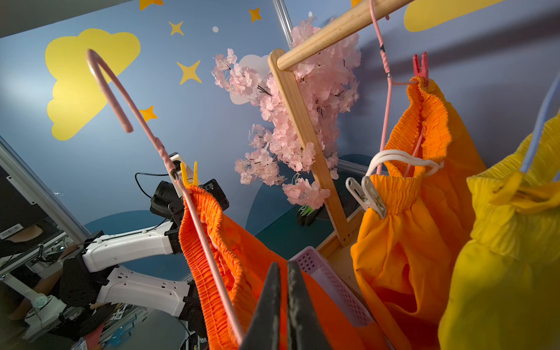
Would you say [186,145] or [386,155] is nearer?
[386,155]

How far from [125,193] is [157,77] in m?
0.41

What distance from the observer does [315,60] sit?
40.8 centimetres

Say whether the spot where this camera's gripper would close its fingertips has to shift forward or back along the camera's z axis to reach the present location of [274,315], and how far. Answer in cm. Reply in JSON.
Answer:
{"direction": "back", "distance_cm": 2.5}

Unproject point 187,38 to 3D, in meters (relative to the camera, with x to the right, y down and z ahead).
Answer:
(-0.332, -0.424, 0.701)

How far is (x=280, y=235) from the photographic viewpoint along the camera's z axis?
33.34 inches

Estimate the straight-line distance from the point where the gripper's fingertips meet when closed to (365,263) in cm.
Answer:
18.9

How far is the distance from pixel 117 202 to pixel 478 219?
3.090ft

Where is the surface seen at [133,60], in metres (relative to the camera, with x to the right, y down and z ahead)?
(-0.491, -0.325, 0.653)

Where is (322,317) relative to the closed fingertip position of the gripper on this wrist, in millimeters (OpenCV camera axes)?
(51, 120, 140)

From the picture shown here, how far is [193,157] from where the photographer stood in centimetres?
78.7

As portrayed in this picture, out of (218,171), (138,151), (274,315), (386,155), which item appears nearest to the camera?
(274,315)

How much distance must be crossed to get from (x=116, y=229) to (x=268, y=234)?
0.58 m

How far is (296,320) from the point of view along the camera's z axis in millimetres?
67

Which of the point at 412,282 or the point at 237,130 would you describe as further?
the point at 237,130

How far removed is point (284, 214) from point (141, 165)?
0.63 metres

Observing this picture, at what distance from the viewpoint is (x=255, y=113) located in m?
0.85

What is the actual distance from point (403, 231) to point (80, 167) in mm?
922

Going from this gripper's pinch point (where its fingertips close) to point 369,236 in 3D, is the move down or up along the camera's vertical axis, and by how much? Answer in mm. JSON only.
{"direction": "down", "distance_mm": 29}

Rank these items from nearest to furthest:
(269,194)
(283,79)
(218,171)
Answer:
(283,79)
(218,171)
(269,194)

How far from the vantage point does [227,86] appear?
23.80 inches

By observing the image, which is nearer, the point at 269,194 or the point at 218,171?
the point at 218,171

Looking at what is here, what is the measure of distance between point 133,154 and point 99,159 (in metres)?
0.10

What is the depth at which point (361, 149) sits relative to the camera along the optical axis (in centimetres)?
84.1

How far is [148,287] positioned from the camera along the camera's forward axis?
0.50m

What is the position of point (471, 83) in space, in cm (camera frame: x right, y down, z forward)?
(41.2, -16.2, 41.9)

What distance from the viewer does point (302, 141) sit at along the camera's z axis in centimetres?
50.4
